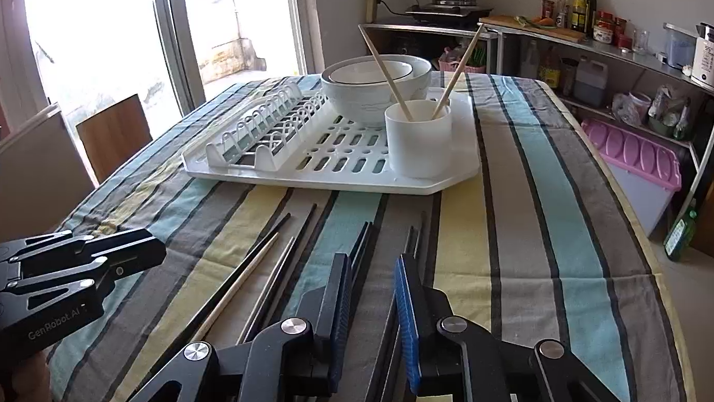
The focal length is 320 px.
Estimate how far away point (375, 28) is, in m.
1.514
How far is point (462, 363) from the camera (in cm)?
6.6
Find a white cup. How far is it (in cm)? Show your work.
Location: (420, 143)
Opposite edges: (387, 138), (451, 138)
Span in the image = 451 - 387 = 64 px
True span ~ 6.4 cm
Depth = focal length * true span / span in the image = 320 * 6.4 / 64 = 32.0 cm
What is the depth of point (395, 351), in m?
0.187
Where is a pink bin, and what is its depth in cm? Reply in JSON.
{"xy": [645, 169], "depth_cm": 91.1}
